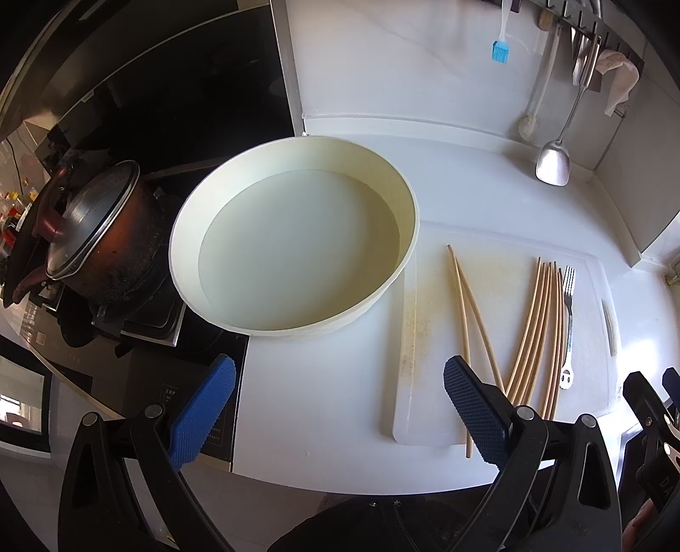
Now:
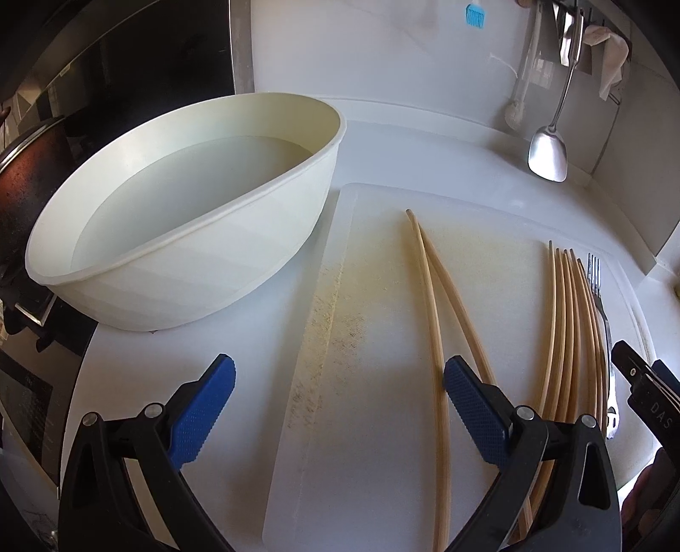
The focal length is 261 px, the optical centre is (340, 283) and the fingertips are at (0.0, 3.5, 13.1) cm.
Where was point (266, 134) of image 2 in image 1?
[333, 170]
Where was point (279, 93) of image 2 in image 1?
[341, 140]
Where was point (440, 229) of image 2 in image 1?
[468, 258]
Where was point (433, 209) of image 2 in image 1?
[464, 242]
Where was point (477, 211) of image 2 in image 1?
[492, 237]
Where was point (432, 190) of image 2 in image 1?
[462, 219]
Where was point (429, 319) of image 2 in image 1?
[462, 325]
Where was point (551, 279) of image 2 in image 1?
[534, 288]
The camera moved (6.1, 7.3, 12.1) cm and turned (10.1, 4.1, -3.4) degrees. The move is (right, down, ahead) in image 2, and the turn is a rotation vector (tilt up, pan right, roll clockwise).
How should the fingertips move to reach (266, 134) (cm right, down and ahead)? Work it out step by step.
In image 1: (333, 170)
Lens distortion: too large to triangulate
Depth by eye ≈ 25.7 cm
Right of the camera ≈ -8.6 cm
Down from the camera ≈ -17.3 cm
From the fingertips = (right, down, depth) - fingertips = (-8.6, -17.3, 25.7) - (0.0, 3.5, 13.1) = (-8.6, -20.8, 12.6) cm
Would closing now pinch that exact spot? no
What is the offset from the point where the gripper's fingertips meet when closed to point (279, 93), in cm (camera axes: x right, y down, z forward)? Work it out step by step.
In image 1: (341, 140)
Lens distortion: too large to triangulate
Depth by eye ≈ 21.9 cm
Right of the camera ≈ -6.5 cm
Down from the camera ≈ -20.4 cm
From the fingertips = (right, down, depth) - fingertips = (-6.5, -20.4, 21.9) - (0.0, 3.5, 13.1) = (-6.5, -23.9, 8.8) cm
Would closing now pinch that exact spot? no
